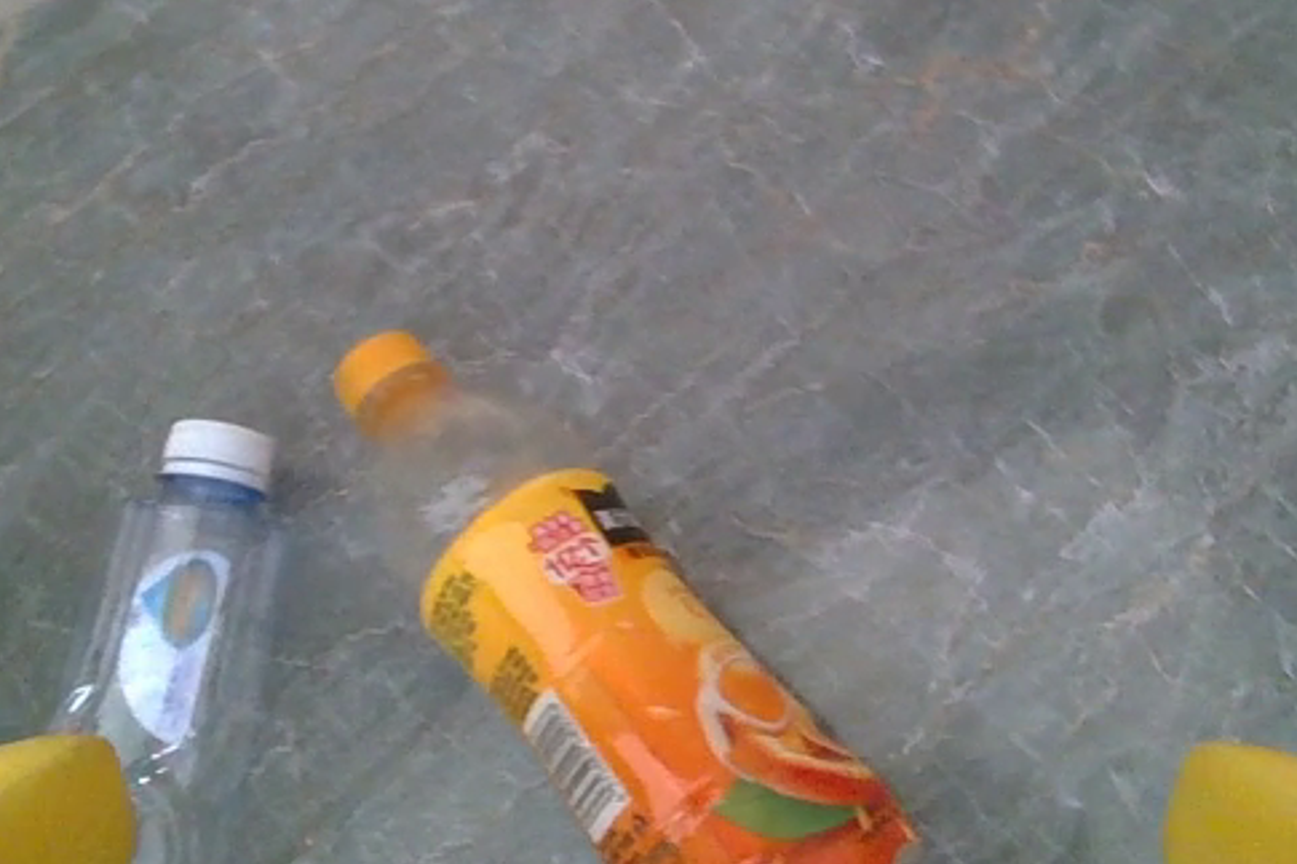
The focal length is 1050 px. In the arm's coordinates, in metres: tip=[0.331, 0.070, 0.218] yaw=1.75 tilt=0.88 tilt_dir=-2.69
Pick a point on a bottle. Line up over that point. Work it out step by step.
Bottle: pixel (750, 833)
Going straight down, the gripper lands at: (855, 805)
Offset right in the picture: about -0.021 m
Offset up in the picture: about -0.006 m
Picture right, in the arm's axes = (cos(yaw), sin(yaw)) = (cos(1.75), sin(1.75)) = (-0.178, 0.984)
Picture up, in the arm's axes = (-sin(yaw), cos(yaw)) = (-0.984, -0.178)
Move = offset right * picture right + offset up * picture up = -0.021 * (-0.178, 0.984) + (-0.006) * (-0.984, -0.178) = (0.010, -0.020) m
Goal = tip + move = (0.331, 0.070) + (0.010, -0.020) = (0.341, 0.050) m
Length of the move = sqrt(0.010^2 + (-0.020)^2) = 0.022 m
Lined up to begin with (within 0.02 m)? 0.022 >= 0.02, so no
